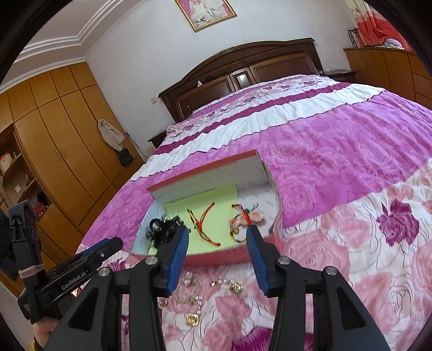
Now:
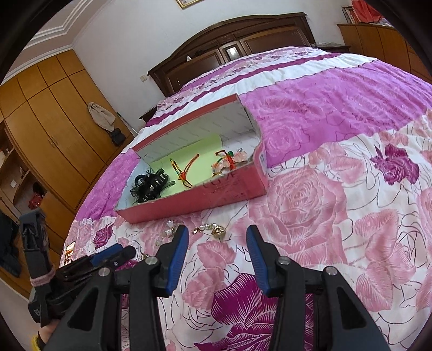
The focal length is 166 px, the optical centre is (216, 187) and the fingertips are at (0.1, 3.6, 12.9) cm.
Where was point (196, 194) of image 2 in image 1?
[216, 256]
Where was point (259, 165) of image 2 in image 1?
[277, 234]
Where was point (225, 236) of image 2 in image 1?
[242, 292]
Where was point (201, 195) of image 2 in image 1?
[221, 256]
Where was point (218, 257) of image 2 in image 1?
[235, 310]
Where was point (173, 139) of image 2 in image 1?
[189, 186]
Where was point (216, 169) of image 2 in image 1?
[233, 225]
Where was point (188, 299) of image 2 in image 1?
[207, 343]
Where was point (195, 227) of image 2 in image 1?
[213, 280]
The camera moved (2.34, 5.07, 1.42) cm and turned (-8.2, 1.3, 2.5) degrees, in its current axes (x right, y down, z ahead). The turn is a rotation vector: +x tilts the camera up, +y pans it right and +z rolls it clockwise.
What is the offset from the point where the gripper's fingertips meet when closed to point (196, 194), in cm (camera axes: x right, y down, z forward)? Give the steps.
In image 1: (216, 256)
Lens distortion: too large to triangulate
Estimated depth ≈ 19.8 cm
Right of the camera = (x - centre x) × depth / focal length = (196 - 216) × 19.8 / 166 = -2.4 cm
Down from the camera = (y - centre y) × depth / focal length = (194 - 187) × 19.8 / 166 = 0.8 cm
Offset = (right, down, depth) - fingertips = (-2.4, 0.8, 19.8) - (0.1, 3.6, 12.9) = (-2.5, -2.8, 6.9) cm
Between the fingers? no
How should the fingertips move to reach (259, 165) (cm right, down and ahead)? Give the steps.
In image 1: (277, 234)
Lens distortion: too large to triangulate
Estimated depth ≈ 17.9 cm
Right of the camera ≈ 4.8 cm
Down from the camera ≈ -2.4 cm
Offset = (right, down, depth) - fingertips = (4.8, -2.4, 17.9) - (0.1, 3.6, 12.9) = (4.7, -6.0, 5.0) cm
Between the fingers? no
